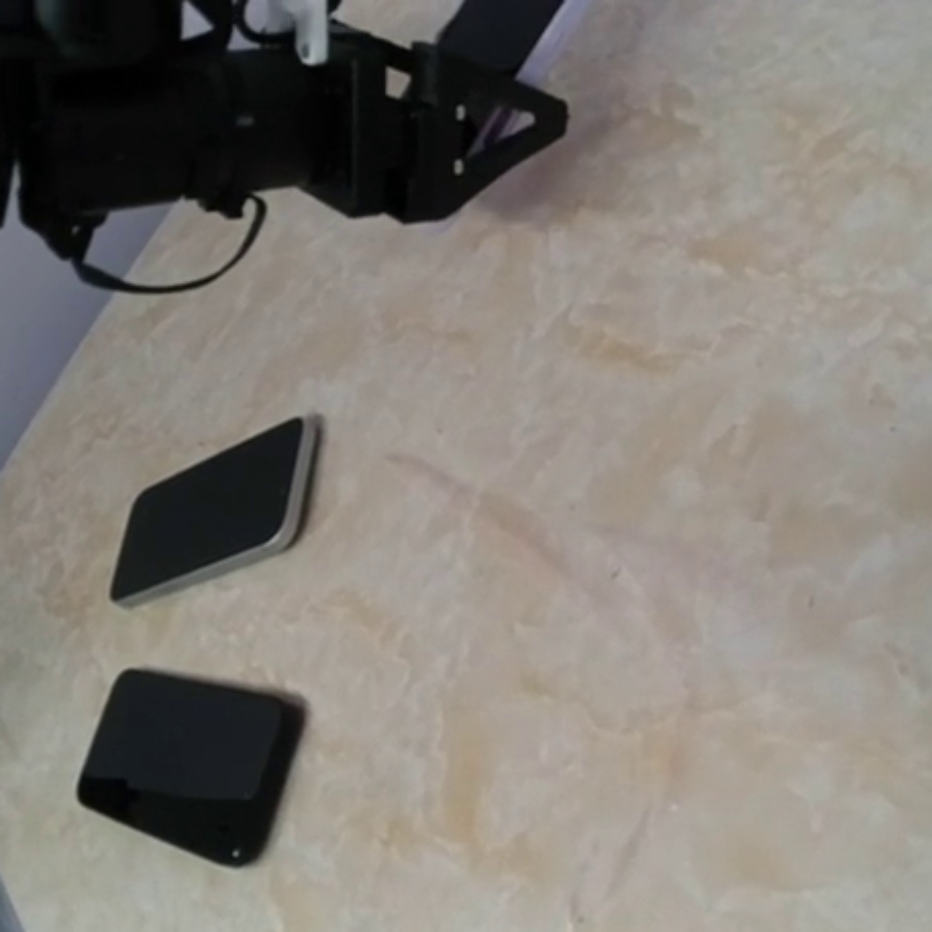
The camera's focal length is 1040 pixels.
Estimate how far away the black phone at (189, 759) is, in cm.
44.8
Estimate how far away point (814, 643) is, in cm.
29.9
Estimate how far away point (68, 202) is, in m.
0.340
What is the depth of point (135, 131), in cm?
33.9
